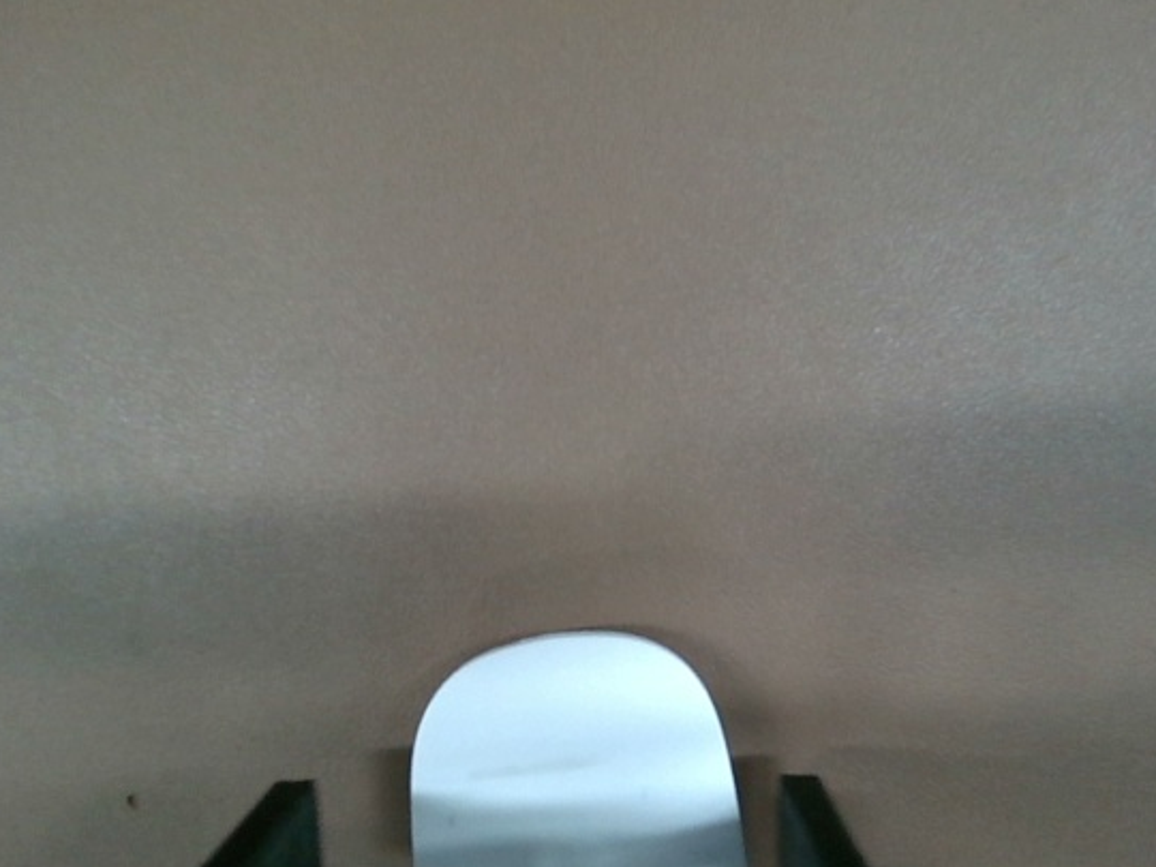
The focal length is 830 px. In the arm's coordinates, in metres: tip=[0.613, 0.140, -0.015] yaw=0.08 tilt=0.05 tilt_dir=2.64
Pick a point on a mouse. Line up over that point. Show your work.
Mouse: pixel (581, 820)
Spot straight below the gripper: (551, 798)
Gap right in the picture: about 0.007 m
Gap up in the picture: about 0.001 m
Picture right, in the arm's axes = (cos(yaw), sin(yaw)) = (cos(0.08), sin(0.08)) = (0.997, 0.080)
Picture up, in the arm's axes = (-sin(yaw), cos(yaw)) = (-0.080, 0.997)
Move = gap right * picture right + gap up * picture up = 0.007 * (0.997, 0.080) + 0.001 * (-0.080, 0.997) = (0.007, 0.002) m
Goal = tip + move = (0.613, 0.140) + (0.007, 0.002) = (0.620, 0.142) m
Length of the move = sqrt(0.007^2 + 0.002^2) = 0.007 m
Lined up before moving (within 0.02 m)? 0.007 < 0.02, so yes
